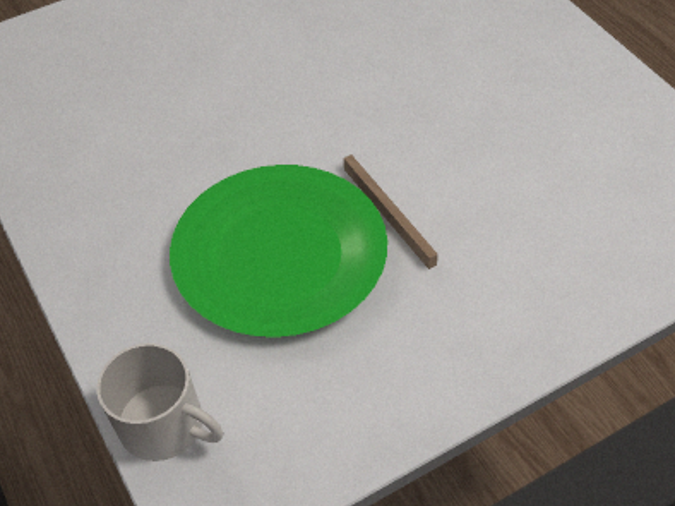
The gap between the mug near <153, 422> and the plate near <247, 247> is 0.070 meters.
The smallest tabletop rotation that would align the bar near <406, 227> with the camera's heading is 29 deg.
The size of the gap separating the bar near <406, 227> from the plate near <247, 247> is 0.008 meters.
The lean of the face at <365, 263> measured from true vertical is 72 deg.
